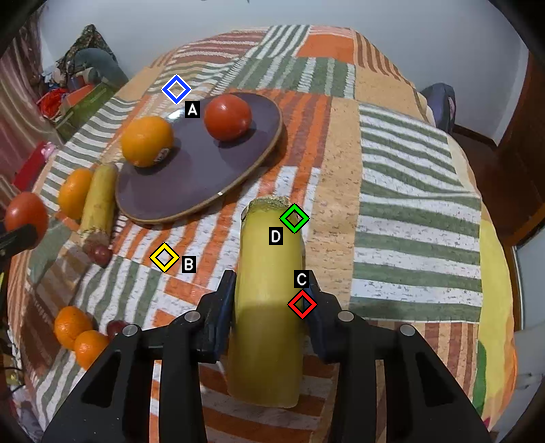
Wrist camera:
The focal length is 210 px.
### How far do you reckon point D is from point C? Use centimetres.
roughly 4.7 centimetres

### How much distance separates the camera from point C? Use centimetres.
roughly 9.7 centimetres

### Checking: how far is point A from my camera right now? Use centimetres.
roughly 31.1 centimetres

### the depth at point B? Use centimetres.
roughly 13.7 centimetres

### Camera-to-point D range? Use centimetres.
roughly 11.7 centimetres

